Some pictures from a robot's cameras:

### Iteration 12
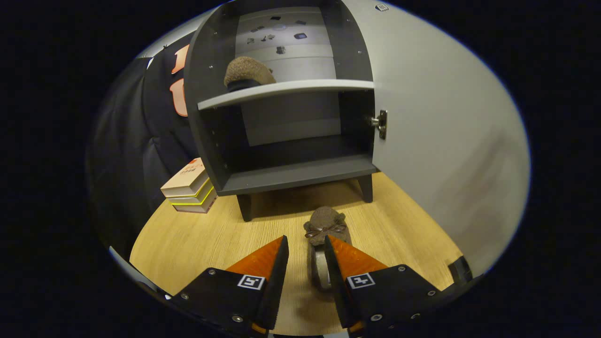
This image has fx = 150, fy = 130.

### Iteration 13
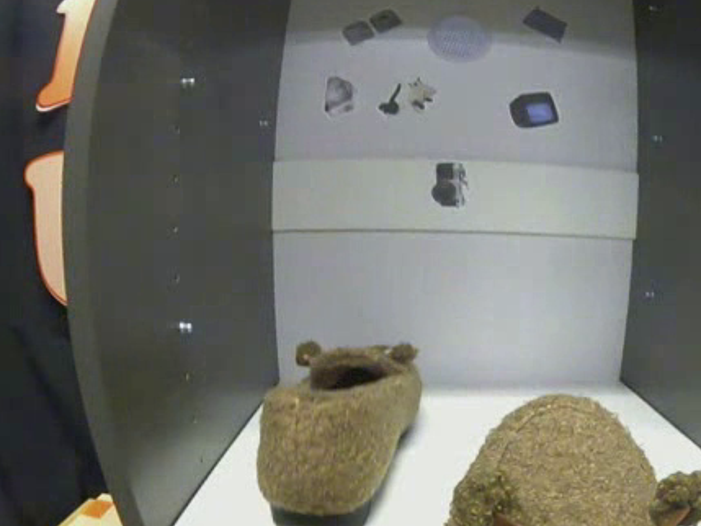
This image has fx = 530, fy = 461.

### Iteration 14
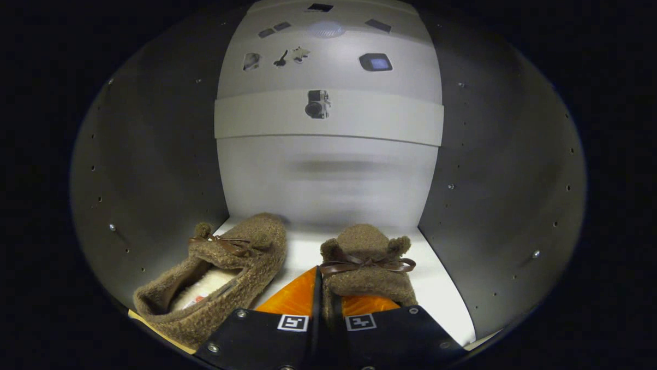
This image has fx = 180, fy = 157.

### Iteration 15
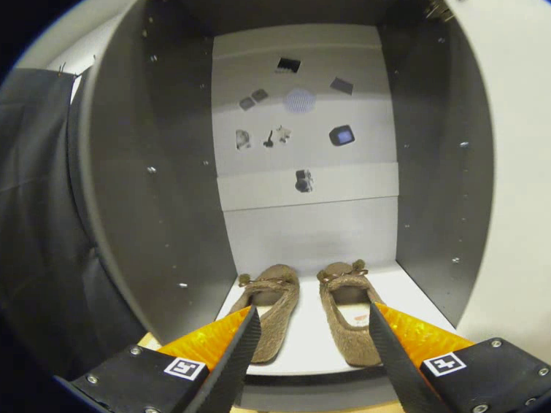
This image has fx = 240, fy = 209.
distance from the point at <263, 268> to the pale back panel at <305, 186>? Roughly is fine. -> Approx. 0.21 meters.
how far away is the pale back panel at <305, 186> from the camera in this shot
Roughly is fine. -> Approx. 0.42 meters.
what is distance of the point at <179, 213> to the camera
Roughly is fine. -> Approx. 0.29 meters.
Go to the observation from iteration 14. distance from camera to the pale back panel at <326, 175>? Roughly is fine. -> Approx. 0.24 meters.
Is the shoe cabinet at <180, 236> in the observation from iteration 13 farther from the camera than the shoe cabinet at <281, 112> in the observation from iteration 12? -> No.
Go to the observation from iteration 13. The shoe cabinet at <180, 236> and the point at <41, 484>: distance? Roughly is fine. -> Approx. 0.77 meters.
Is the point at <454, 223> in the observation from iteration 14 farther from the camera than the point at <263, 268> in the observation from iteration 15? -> No.
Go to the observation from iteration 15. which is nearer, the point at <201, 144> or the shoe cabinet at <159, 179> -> The shoe cabinet at <159, 179>.
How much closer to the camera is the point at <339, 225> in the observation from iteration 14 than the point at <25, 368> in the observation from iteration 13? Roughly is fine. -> 0.48 meters.
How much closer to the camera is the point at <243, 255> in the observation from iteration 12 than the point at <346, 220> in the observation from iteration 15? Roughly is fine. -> 0.18 meters.
